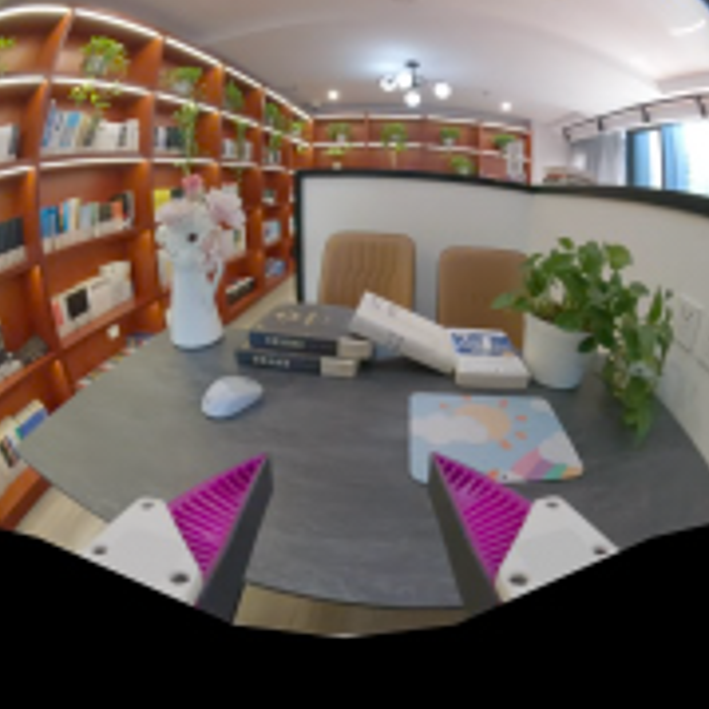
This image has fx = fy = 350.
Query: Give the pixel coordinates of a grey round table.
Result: 338,508
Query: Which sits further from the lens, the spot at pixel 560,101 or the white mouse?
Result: The spot at pixel 560,101
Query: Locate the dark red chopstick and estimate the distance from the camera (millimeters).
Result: I can't find the dark red chopstick in this picture.
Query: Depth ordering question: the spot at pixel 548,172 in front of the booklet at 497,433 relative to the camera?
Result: Nope
